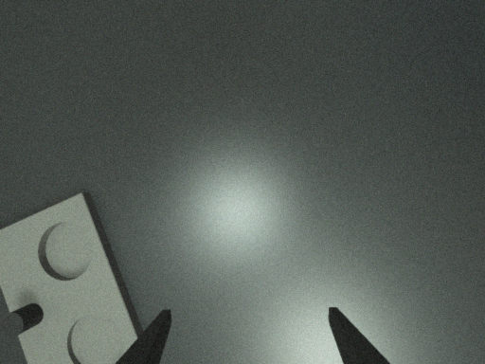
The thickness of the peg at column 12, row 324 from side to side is 13 mm.
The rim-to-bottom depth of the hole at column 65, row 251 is 6 mm.
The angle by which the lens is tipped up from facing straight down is 6°.
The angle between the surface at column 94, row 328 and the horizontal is 0°.
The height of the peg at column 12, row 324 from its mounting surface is 15 mm.
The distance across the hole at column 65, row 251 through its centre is 35 mm.
